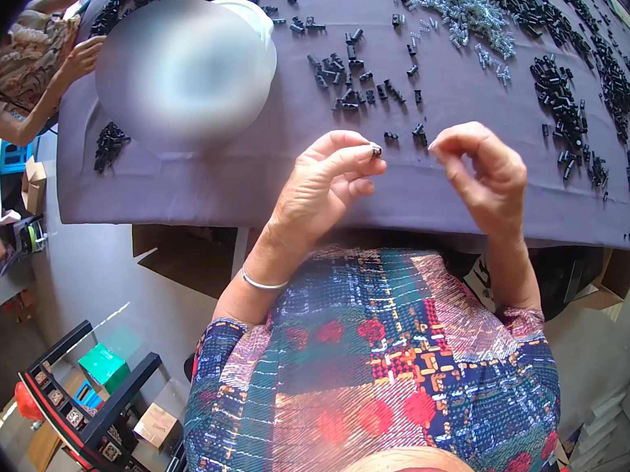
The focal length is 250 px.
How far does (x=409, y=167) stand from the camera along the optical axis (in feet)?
0.901

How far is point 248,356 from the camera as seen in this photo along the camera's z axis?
9.30 inches

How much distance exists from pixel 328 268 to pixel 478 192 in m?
0.173

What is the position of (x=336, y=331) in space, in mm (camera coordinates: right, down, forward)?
(18, 83, 206)

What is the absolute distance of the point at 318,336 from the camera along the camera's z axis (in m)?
0.210

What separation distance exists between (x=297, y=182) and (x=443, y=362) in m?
0.197

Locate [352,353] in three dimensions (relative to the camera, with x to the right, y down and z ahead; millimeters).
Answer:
(30, 95, 185)

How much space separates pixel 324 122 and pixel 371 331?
0.231 m

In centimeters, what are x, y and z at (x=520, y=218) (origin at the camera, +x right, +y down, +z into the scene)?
(18.0, -1.7, 16.6)

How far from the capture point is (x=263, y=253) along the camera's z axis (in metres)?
0.257

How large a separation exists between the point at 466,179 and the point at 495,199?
2.9cm

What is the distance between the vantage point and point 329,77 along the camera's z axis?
256 millimetres

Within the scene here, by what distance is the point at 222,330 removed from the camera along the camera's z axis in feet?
0.862

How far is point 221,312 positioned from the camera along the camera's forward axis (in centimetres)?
29.4

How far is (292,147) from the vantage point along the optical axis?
0.942 feet

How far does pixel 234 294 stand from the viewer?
0.930 feet
